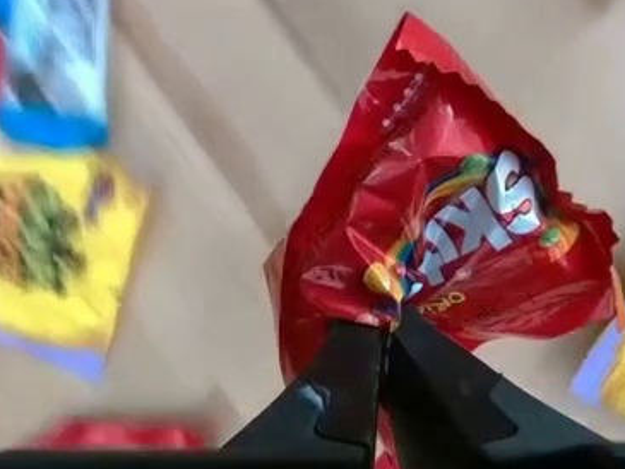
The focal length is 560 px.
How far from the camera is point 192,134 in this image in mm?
182

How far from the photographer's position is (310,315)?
0.098m

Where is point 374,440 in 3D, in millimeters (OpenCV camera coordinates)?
(7, 22, 59)

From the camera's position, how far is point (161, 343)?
0.619 feet

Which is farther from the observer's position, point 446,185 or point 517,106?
point 517,106

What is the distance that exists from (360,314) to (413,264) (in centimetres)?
1.5

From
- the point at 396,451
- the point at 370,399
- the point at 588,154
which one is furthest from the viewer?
the point at 588,154

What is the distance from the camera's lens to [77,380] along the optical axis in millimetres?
194

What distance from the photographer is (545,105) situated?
0.167m

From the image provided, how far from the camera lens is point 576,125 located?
0.166 m

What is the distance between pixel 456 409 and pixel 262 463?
38 mm

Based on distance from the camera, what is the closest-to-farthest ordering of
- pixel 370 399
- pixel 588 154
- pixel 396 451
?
pixel 370 399 → pixel 396 451 → pixel 588 154

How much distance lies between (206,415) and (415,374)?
127mm

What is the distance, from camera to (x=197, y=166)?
182mm

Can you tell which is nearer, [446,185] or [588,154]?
[446,185]

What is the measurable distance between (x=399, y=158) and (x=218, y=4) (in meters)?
0.109

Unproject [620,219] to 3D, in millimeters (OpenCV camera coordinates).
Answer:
(95, -4, 167)

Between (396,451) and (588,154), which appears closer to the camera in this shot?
(396,451)

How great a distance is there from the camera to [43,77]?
0.169 metres

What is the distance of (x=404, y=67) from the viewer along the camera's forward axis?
94mm

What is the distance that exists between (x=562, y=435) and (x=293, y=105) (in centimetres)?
13.8

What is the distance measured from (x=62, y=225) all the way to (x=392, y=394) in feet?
0.429

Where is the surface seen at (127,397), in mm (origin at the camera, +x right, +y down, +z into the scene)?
(-63, 56, 192)
